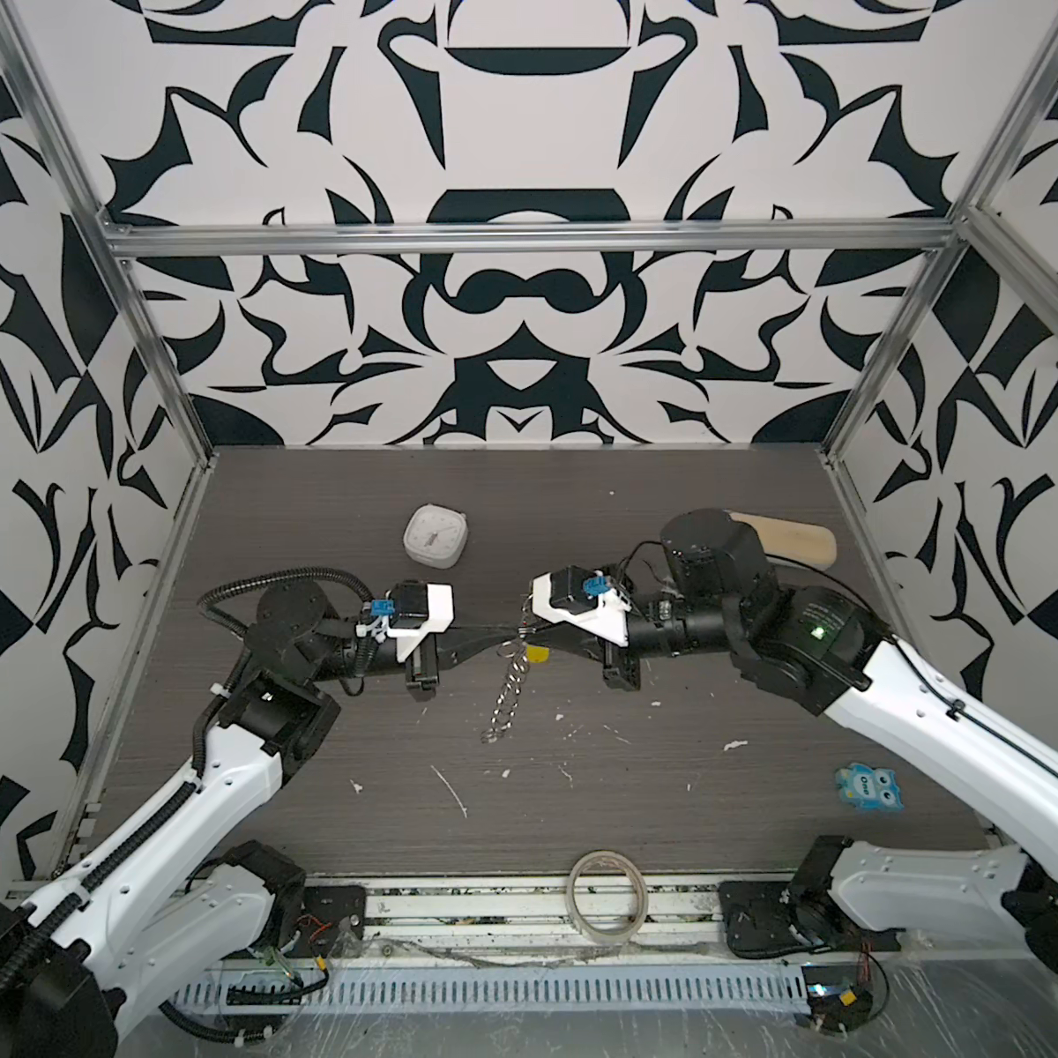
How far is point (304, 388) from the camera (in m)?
1.17
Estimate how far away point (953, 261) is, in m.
0.96
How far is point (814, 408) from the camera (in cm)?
120.7
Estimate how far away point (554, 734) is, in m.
0.90
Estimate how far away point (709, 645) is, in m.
0.55
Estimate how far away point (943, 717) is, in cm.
44.4
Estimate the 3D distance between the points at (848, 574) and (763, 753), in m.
0.36
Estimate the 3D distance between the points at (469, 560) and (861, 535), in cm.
68.9
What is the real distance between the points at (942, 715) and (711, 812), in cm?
46.6
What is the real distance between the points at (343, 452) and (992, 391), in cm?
100.3
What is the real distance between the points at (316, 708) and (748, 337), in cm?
90.6
